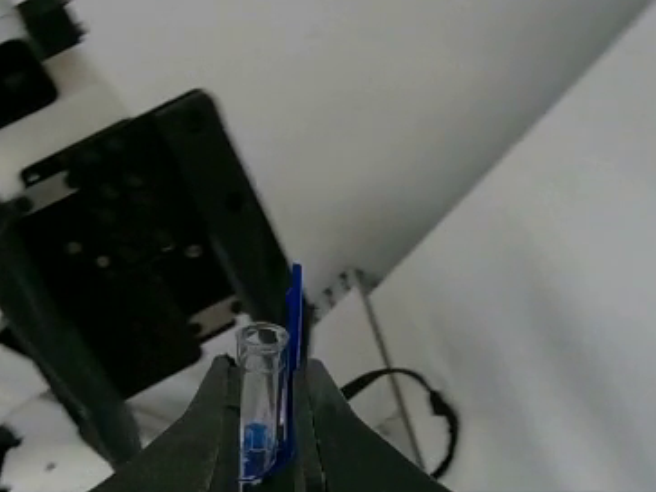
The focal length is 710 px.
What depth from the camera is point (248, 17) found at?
2.359 feet

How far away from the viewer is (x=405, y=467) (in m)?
0.09

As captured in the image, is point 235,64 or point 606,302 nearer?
point 606,302

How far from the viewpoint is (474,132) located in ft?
2.76

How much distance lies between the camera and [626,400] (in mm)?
522

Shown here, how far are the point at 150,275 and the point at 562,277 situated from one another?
0.44 metres

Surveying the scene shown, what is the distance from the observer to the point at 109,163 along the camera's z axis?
0.853 feet

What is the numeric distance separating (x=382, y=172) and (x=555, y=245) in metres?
0.26

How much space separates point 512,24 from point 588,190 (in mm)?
228

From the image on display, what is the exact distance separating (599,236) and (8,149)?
49.4cm

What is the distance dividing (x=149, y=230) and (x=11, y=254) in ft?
0.17

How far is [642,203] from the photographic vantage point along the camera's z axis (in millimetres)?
591

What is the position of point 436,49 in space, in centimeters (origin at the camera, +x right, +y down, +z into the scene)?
(11.5, -20.9, 77.5)

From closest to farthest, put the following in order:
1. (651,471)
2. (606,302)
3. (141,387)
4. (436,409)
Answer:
(141,387)
(651,471)
(606,302)
(436,409)

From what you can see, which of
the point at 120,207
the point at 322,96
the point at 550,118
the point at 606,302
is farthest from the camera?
the point at 322,96

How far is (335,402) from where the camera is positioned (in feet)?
0.37

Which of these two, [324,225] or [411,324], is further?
[324,225]

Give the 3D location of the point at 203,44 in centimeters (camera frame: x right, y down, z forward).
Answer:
(-12.8, -20.6, 72.7)

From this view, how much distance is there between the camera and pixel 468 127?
0.84 m

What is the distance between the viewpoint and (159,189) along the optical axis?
26.8cm

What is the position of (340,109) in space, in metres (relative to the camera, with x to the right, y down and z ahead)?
(0.013, -0.151, 0.797)

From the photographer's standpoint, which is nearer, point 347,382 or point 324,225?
point 347,382

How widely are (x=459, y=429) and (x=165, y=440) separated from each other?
1.872 ft
